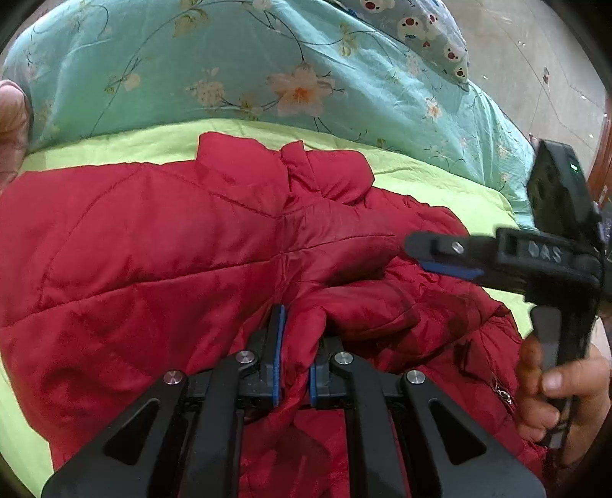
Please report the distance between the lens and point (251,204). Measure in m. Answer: about 0.129 metres
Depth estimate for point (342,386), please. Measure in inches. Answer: about 2.7 inches
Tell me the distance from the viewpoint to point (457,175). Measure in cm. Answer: about 53.7 centimetres
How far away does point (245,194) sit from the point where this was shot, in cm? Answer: about 13.2 centimetres
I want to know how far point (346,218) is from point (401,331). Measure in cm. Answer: about 9.4 centimetres
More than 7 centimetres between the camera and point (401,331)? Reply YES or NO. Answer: YES
